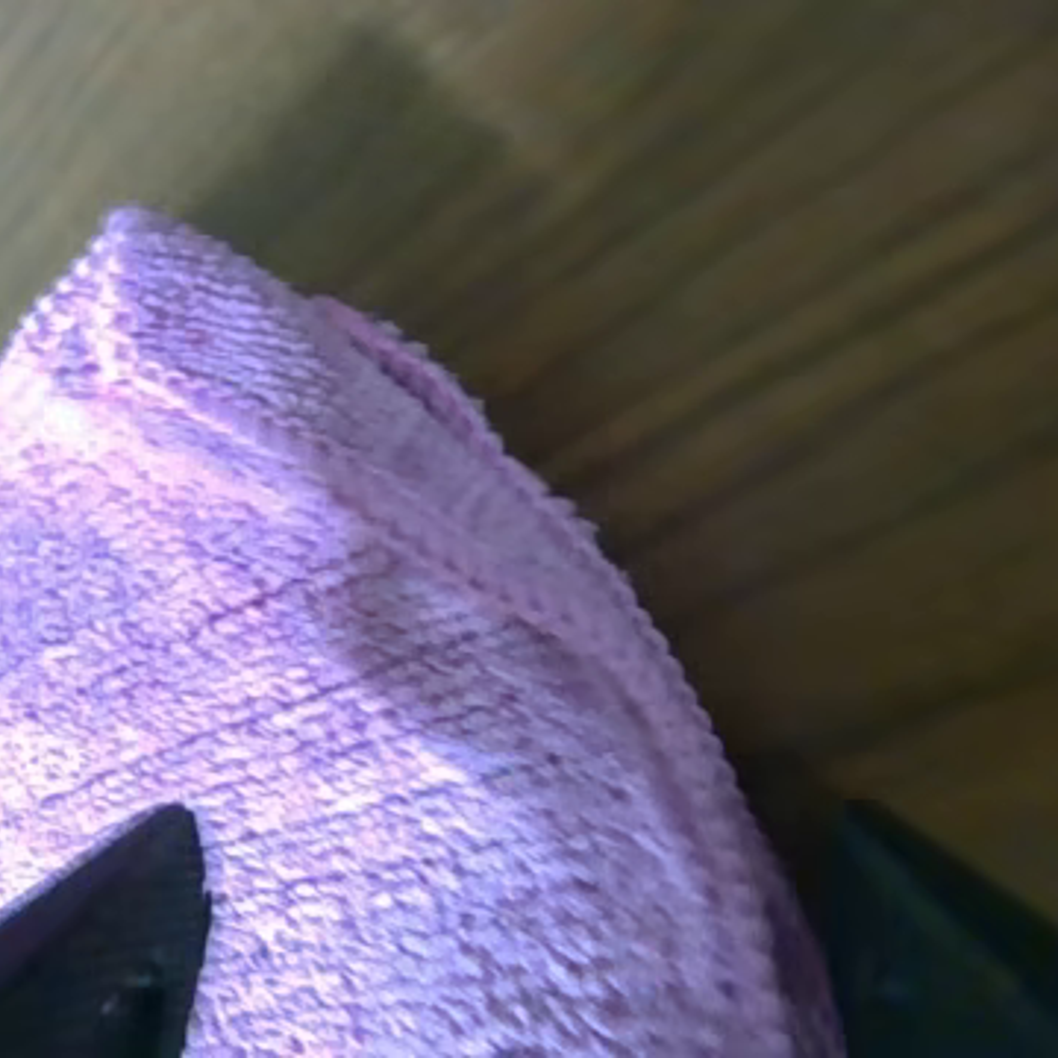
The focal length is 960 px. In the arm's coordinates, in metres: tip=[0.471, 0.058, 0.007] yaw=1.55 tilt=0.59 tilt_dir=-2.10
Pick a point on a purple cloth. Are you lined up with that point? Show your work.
Purple cloth: pixel (210, 589)
Going straight down, the gripper lands at: (525, 856)
Error right in the picture ≈ -0.044 m
Error up in the picture ≈ 0.023 m
Picture right, in the arm's axes = (cos(yaw), sin(yaw)) = (cos(1.55), sin(1.55)) = (0.021, 1.000)
Picture up, in the arm's axes = (-sin(yaw), cos(yaw)) = (-1.000, 0.021)
Move = error right * picture right + error up * picture up = -0.044 * (0.021, 1.000) + 0.023 * (-1.000, 0.021) = (-0.024, -0.044) m
Goal = tip + move = (0.471, 0.058) + (-0.024, -0.044) = (0.447, 0.014) m
Distance to move = sqrt((-0.024)^2 + (-0.044)^2) = 0.050 m
Lined up (within 0.02 m)? 0.050 >= 0.02, so no
